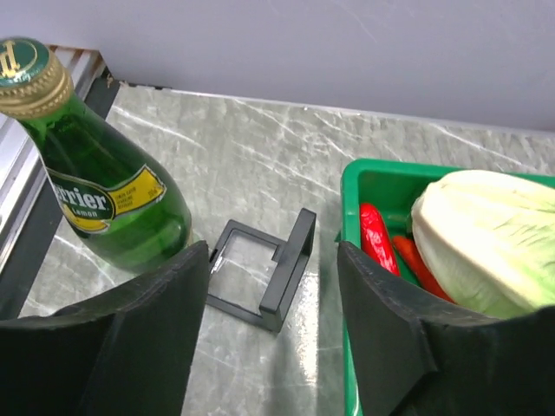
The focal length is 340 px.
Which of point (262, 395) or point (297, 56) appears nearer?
point (262, 395)

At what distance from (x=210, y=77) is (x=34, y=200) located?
213 millimetres

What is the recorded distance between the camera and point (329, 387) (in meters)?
0.244

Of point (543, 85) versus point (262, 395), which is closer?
point (262, 395)

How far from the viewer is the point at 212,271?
0.277 m

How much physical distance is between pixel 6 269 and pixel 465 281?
13.44 inches

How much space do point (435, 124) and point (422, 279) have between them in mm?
185

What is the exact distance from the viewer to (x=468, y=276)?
20.7 centimetres

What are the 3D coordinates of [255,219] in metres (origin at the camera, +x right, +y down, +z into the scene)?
(-0.026, 0.012, 0.300)

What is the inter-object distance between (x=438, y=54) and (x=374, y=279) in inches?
12.21

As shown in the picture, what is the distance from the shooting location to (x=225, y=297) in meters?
0.268

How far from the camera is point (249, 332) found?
258 mm

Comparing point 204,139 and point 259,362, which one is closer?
point 259,362

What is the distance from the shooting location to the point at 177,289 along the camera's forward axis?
0.338 feet

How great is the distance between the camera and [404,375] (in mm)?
64

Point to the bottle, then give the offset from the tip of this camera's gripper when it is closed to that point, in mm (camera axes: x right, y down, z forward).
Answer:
[104, 199], offset (-84, -22, 19)

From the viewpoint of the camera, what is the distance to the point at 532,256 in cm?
18.8

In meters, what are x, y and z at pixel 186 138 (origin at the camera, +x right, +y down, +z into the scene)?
(-0.097, -0.067, 0.337)

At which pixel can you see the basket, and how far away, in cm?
(350, 186), 24.8 cm
